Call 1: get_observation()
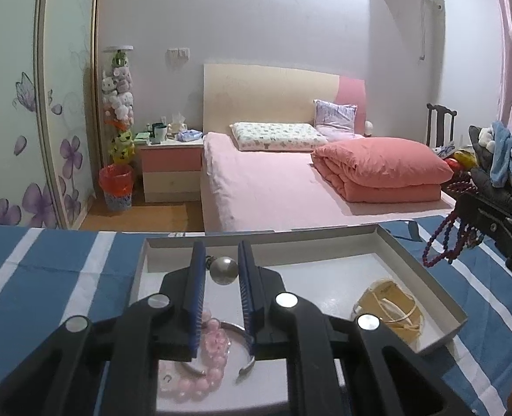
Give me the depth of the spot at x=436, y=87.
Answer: 2.39 metres
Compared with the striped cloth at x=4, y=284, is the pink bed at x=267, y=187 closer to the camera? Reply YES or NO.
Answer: NO
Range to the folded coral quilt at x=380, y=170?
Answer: 1.15 metres
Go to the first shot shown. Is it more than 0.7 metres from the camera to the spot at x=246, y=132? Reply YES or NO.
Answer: YES
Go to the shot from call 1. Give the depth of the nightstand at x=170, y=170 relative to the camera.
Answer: 1.84 metres
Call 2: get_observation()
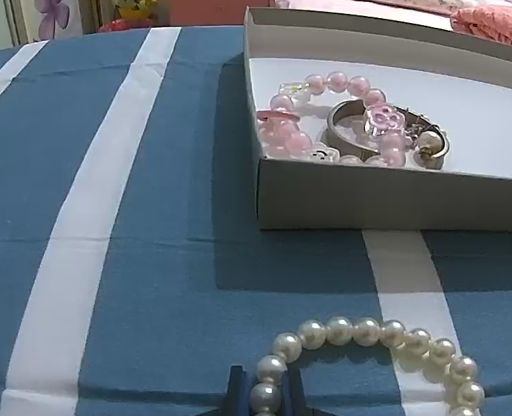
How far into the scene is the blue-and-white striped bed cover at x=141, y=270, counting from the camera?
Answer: 0.16 metres
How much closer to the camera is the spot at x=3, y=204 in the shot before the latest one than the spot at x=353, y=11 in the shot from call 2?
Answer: 0.71 metres
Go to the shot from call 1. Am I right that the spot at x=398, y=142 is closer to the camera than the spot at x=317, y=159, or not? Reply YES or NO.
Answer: YES
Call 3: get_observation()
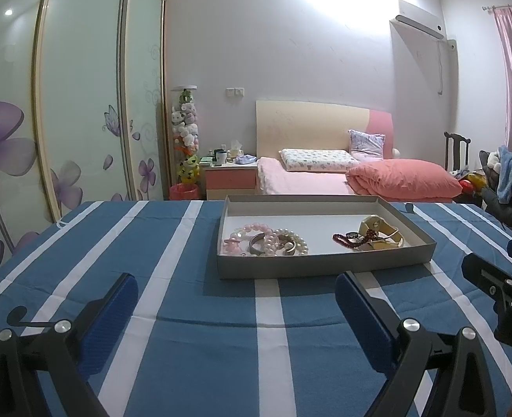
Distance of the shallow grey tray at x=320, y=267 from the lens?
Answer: 0.28 metres
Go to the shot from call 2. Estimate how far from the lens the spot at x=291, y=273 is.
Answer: 0.16 metres
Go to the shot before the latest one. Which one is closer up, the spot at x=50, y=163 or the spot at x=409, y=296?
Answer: The spot at x=409, y=296
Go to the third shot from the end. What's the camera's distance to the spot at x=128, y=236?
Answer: 0.35 metres
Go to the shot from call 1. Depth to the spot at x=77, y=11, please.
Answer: 1.13 metres
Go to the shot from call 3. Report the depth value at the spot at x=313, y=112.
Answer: 2.15 metres
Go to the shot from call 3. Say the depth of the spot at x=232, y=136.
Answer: 2.26 metres
